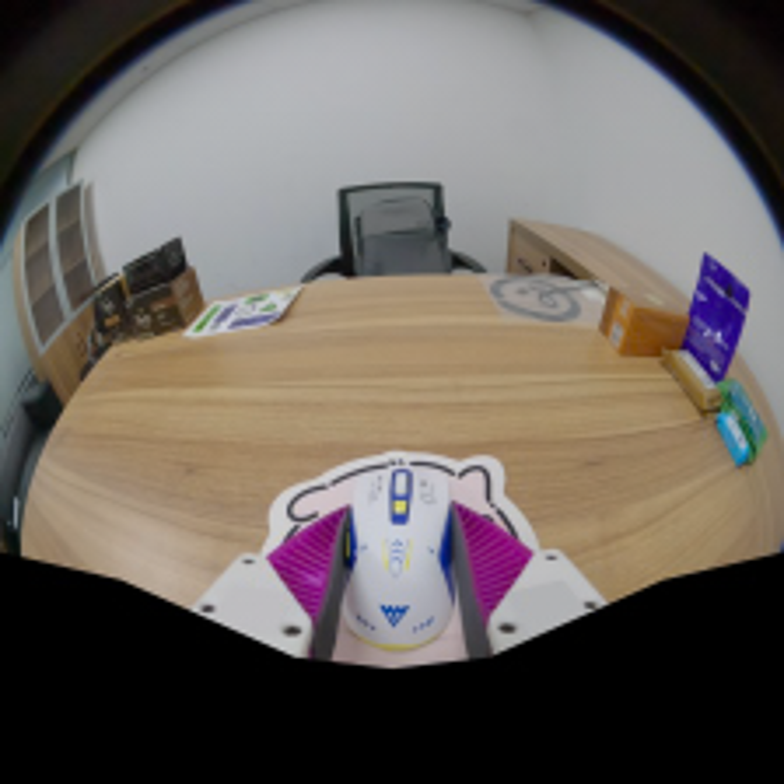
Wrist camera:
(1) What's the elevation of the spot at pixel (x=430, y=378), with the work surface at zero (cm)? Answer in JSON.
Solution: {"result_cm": 0.0}
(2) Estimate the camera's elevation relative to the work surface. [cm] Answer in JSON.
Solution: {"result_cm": 20.0}
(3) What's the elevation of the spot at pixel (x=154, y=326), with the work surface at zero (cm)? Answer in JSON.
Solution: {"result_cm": 2.4}
